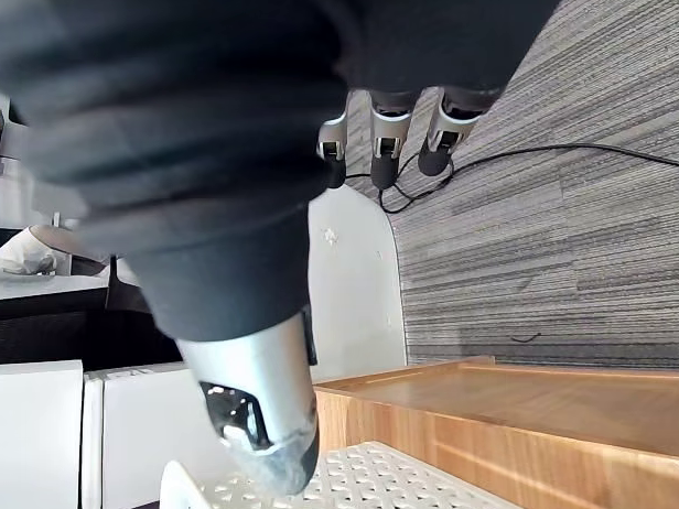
Range to the point at (373,219)? -> I'd estimate 79.3 cm.
Quick one: depth of the point at (344,337)? -> It's 64.2 cm away.
Which object lies further away from the lens, the point at (1,277) or the point at (658,179)? -> Probably the point at (1,277).
How much distance separates the camera from the point at (340,344)? -> Roughly 63.1 cm from the viewpoint.
Find the distance between the point at (629,107) and the camera. -> Roughly 49.4 cm.
